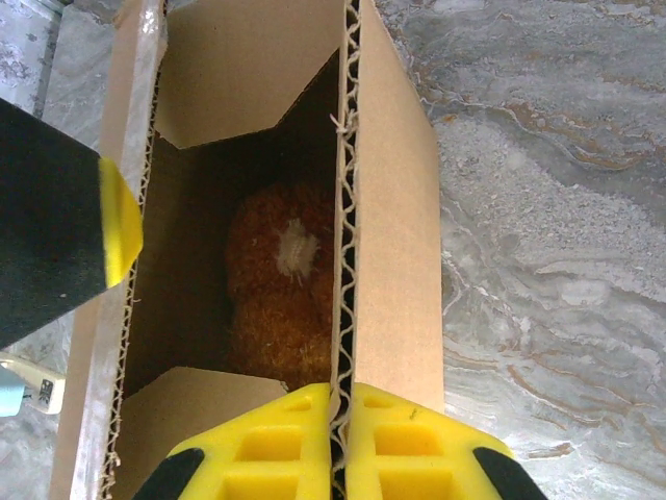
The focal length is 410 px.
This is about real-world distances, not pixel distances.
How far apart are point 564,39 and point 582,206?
0.378 ft

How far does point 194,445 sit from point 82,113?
59.8cm

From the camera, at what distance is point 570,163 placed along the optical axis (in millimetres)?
250

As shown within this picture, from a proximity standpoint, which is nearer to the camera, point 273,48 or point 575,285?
point 273,48

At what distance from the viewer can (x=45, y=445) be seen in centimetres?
44.2

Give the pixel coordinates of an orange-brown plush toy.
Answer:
(278, 297)

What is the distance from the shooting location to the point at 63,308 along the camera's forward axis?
95 mm

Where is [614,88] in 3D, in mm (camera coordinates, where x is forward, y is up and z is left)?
(247, 100, -172)

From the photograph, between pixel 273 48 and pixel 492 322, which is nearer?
pixel 273 48

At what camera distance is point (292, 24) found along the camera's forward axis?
6.26 inches

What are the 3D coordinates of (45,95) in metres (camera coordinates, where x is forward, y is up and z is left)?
(0.623, 0.240, 0.448)

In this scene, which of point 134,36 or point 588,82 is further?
point 588,82

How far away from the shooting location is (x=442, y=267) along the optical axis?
0.277 m

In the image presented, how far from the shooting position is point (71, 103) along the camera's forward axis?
54.9 centimetres

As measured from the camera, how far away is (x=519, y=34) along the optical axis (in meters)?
0.279

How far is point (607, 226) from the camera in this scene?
0.235 meters

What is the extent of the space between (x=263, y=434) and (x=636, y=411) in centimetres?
23.2

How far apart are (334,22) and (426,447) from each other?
0.475 ft
